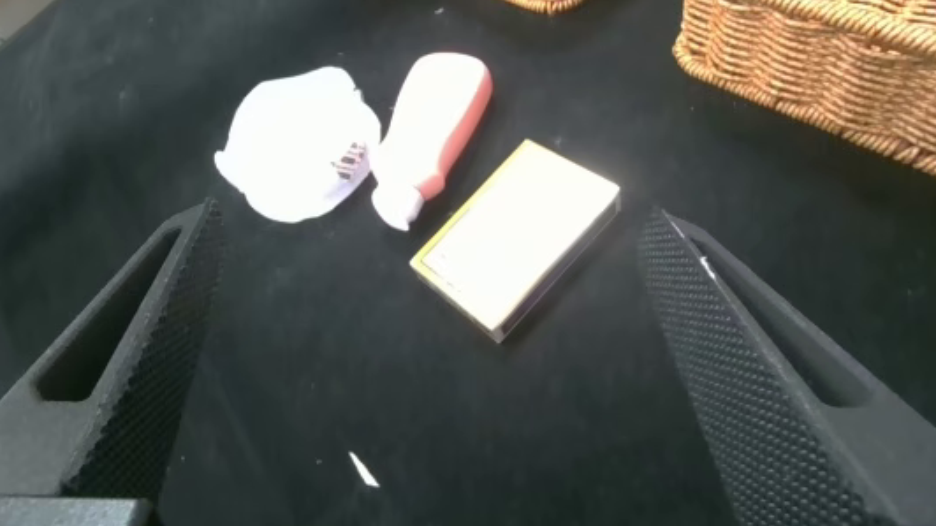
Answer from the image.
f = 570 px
### Which of these is closer to the viewer: the small white scrap at x=363, y=472 or the bottle at x=446, y=94?
the small white scrap

### How much does the yellow card box at x=507, y=245 measure along its longest side?
approx. 9.6 cm

### Would a ruler show the yellow card box at x=507, y=245 as wider than 10 cm?
no

### Does the bottle at x=446, y=94 stretch wider than 3 cm?
yes

